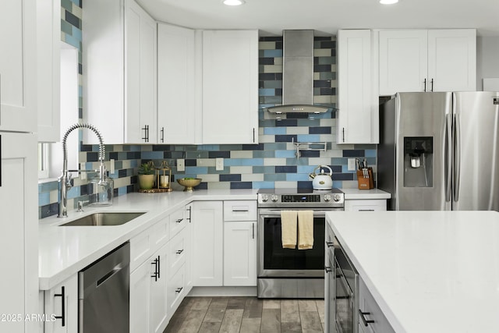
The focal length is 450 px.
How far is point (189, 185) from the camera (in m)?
4.184
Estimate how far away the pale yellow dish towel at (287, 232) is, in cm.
376.6
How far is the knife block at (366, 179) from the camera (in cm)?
425.4
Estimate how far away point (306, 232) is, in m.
3.756
